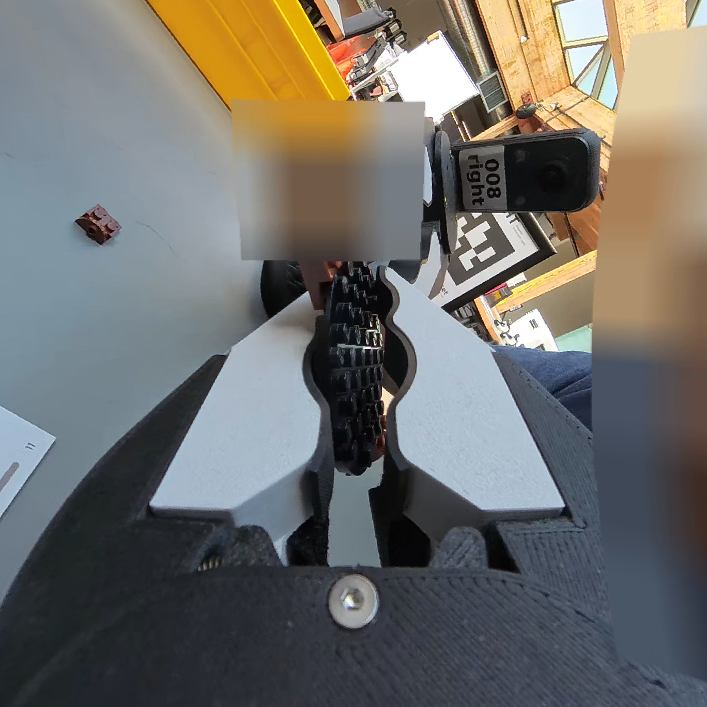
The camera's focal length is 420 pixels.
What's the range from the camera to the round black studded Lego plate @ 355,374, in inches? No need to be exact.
4

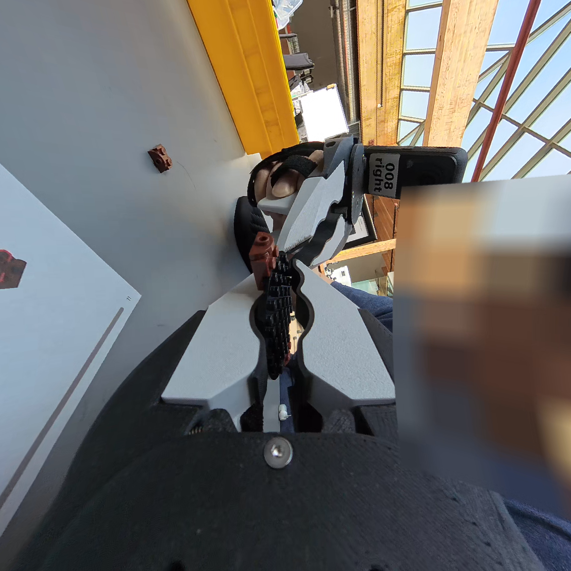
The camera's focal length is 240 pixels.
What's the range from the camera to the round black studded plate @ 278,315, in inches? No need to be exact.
4

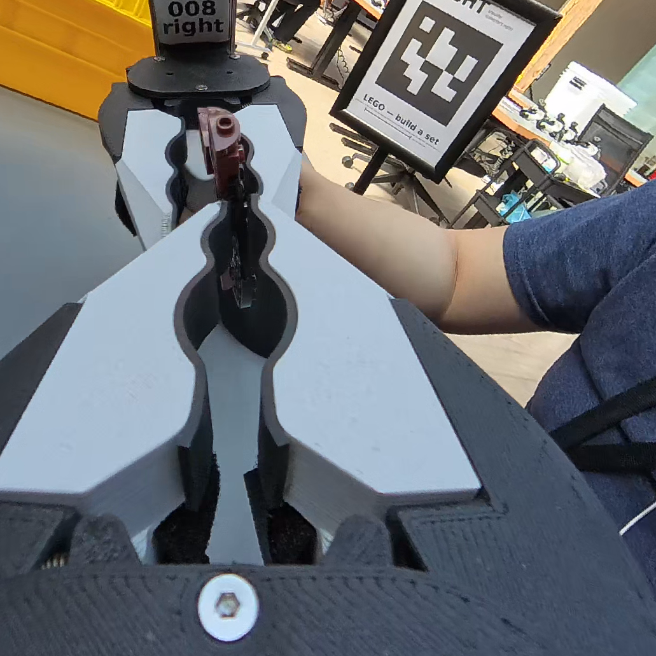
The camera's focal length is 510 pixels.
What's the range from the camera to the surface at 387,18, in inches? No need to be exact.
33

